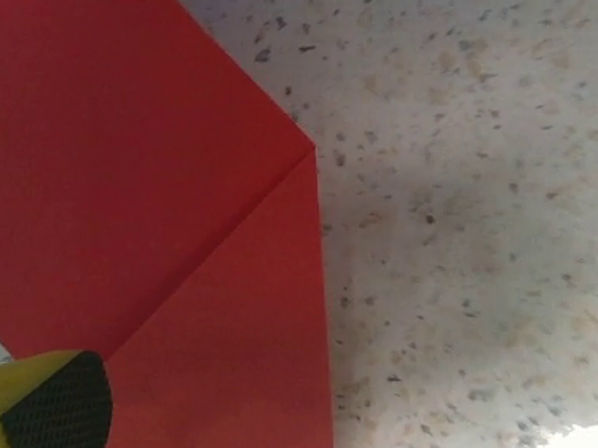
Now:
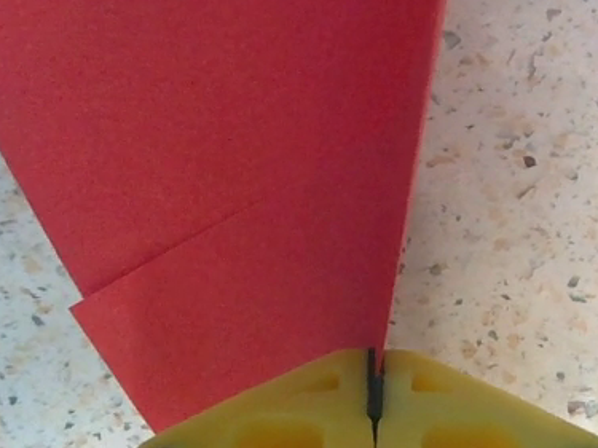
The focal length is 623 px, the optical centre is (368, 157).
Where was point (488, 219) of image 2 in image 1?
[404, 261]
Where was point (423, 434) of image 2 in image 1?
on the gripper
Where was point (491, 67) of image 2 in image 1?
[400, 155]
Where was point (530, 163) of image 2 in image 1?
[430, 220]
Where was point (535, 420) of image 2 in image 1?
on the gripper
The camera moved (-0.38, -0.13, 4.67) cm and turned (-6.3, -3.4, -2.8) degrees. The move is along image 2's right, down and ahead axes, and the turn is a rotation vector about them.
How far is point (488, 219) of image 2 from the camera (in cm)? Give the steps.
Same point in image 1: (404, 261)
Lens distortion: small
Corrected for the turn = (404, 261) rotated by (6.3, 3.4, 2.8) degrees = (437, 194)
Shift in x = 437 - 488 = -51 px
Pixels from centre = 437 - 368 = 69 px
Depth = (focal length * move right - pixels from centre * move ahead) / shift = (623 * (-0.38) - 69 * 4.67) / (-51) = (-236.74 - 322.23) / (-51) = -558.97 / (-51) = 11.0 cm
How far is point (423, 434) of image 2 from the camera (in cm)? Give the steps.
Same point in image 1: it moves with the camera, so can't triangulate
Depth by eye ≈ 6.7 cm
